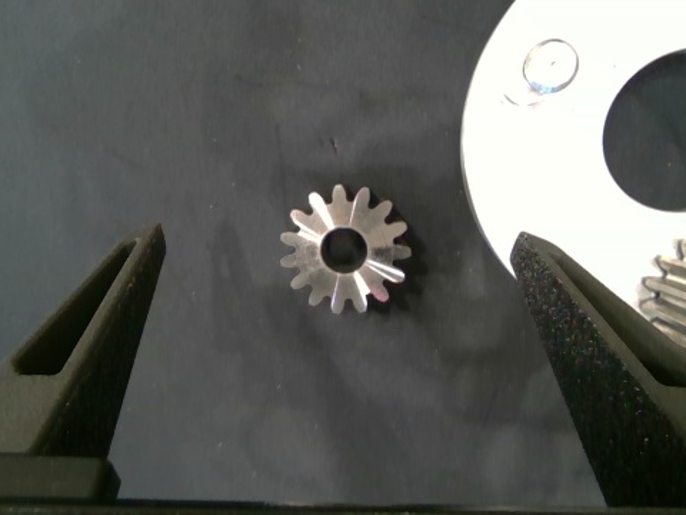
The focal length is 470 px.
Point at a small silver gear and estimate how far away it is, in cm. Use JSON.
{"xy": [343, 221], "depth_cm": 15.6}
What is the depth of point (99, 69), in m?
0.174
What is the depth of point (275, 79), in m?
0.167
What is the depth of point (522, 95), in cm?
14.9
